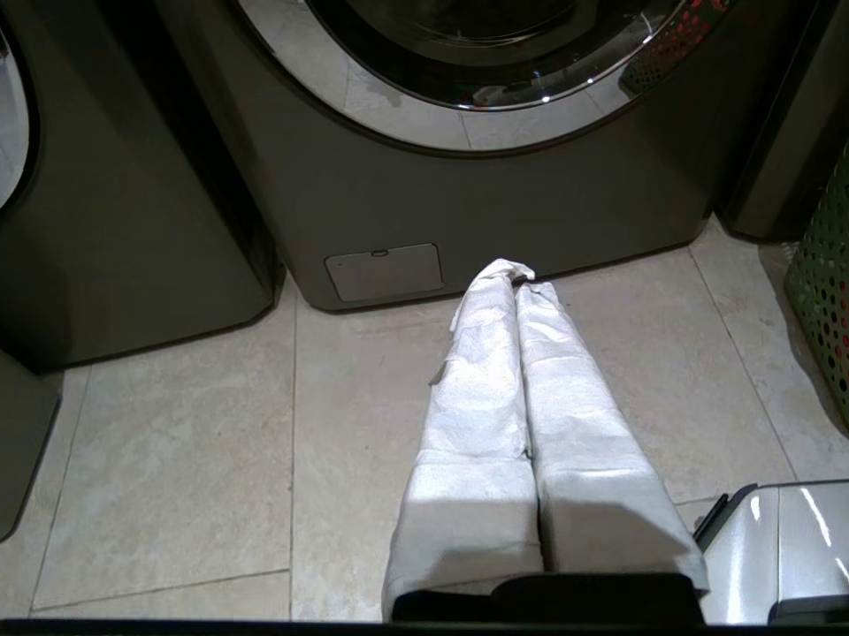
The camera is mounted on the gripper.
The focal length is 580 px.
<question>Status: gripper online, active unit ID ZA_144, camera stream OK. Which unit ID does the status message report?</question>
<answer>ZA_144</answer>
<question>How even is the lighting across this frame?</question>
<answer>Uneven, bright in the middle, darker around the edges</answer>
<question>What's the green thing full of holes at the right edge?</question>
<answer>It looks like a perforated plastic laundry basket.</answer>
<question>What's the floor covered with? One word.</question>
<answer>Tiles</answer>
